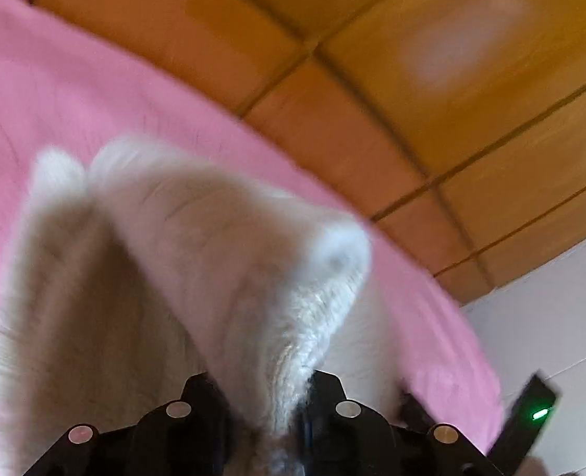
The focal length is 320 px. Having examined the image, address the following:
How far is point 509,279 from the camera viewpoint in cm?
100.7

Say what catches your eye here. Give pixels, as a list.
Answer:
- cream knitted garment (180, 287)
- white wall (576, 313)

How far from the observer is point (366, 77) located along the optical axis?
0.444 metres

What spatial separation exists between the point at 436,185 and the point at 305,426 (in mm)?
656

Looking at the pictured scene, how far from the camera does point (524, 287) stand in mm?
989

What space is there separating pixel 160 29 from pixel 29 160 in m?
0.303

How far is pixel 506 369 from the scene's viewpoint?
0.946 meters

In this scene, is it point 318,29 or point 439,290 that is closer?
point 318,29

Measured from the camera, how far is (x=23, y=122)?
169 millimetres

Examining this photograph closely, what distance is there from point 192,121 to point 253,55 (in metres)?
0.144

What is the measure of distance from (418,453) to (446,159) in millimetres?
617

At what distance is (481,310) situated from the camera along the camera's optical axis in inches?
43.26

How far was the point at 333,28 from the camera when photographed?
37.9 centimetres

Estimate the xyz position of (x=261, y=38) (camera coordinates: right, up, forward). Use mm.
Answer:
(-37, 282, 389)

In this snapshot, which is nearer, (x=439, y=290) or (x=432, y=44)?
(x=432, y=44)

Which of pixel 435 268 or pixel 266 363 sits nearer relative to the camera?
pixel 266 363

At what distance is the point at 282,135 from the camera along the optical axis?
527mm

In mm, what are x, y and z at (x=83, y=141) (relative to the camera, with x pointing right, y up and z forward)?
(-164, 83, 210)
